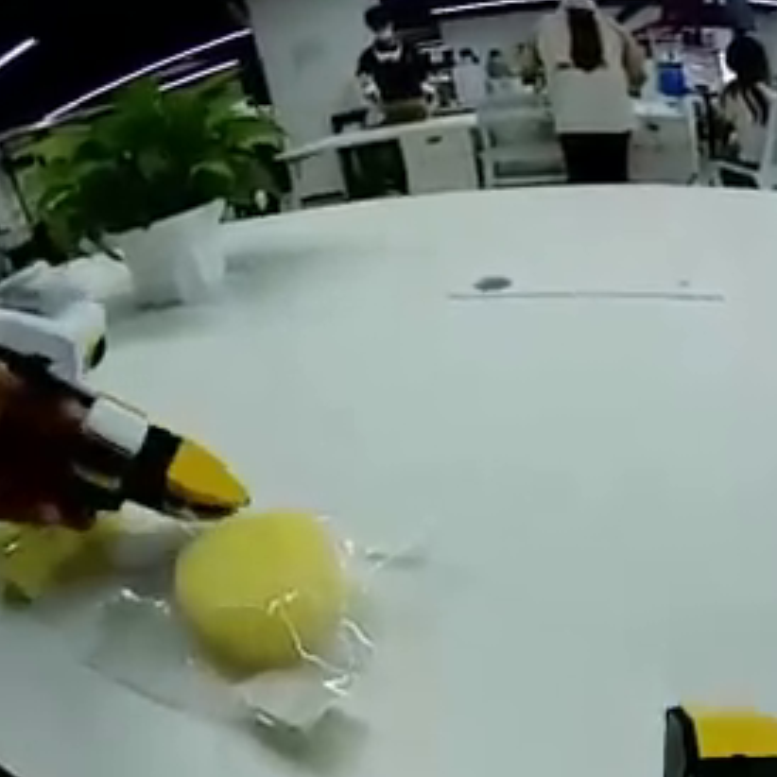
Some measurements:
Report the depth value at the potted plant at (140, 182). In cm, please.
70.8 centimeters
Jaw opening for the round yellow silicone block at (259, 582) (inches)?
3.0 inches
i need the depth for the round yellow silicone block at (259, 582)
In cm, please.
26.3 centimeters
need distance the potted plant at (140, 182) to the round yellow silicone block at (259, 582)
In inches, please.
25.3 inches
